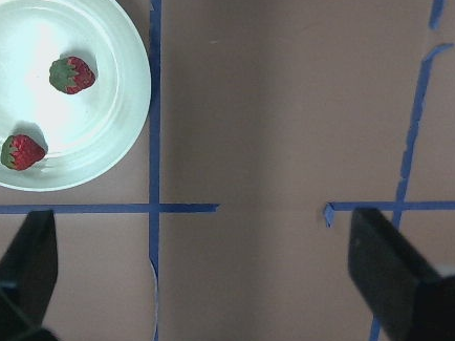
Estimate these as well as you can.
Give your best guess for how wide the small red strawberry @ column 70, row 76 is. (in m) I'd put it at 0.033 m.
